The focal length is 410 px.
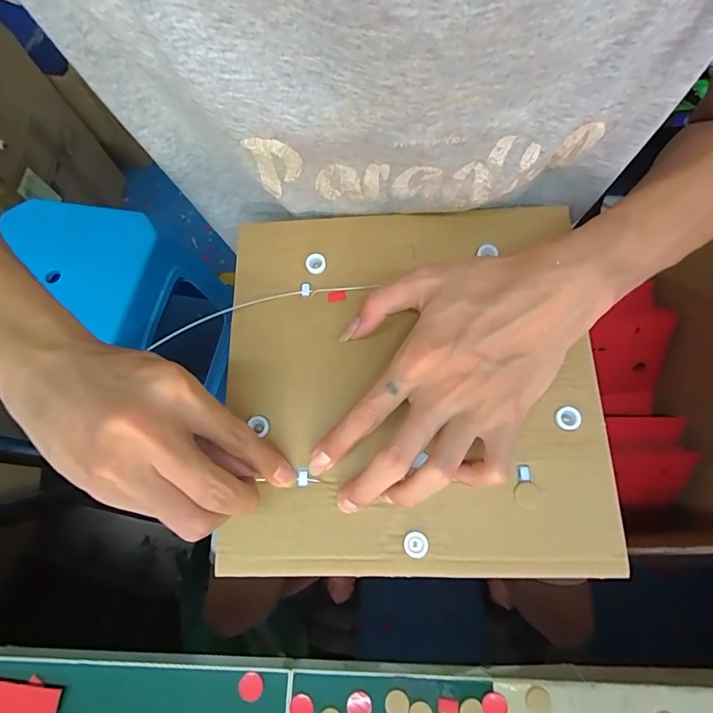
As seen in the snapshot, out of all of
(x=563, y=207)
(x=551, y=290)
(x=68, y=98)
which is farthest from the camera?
(x=68, y=98)

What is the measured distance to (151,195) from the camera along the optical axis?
1325 mm

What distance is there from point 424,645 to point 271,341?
2.912ft

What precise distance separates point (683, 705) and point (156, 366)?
1.105ft

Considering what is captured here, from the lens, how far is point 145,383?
18.1 centimetres

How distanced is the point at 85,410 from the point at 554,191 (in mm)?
290

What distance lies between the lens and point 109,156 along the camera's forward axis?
1292 millimetres

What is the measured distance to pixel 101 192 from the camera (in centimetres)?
122.2

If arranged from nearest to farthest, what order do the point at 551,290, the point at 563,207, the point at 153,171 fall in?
the point at 551,290 < the point at 563,207 < the point at 153,171

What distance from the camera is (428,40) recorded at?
14.6 centimetres

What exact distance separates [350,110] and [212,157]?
12.1 centimetres

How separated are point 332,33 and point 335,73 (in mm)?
17

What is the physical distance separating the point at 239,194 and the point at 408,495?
0.23 meters

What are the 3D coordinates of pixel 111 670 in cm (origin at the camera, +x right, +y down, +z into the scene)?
(-15.1, 19.3, 25.3)

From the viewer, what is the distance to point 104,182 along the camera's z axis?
1.25 meters

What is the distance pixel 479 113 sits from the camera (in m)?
0.18

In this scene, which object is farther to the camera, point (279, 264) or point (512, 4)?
point (279, 264)

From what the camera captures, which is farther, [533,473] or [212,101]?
[533,473]

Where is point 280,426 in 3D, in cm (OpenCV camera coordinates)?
(-4.5, 4.2, 24.5)

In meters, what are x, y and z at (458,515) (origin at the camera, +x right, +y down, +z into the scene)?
(0.055, 0.086, 0.223)

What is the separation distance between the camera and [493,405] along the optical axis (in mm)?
210

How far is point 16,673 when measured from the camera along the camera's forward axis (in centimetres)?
25.2

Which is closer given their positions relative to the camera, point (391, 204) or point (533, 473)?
point (533, 473)
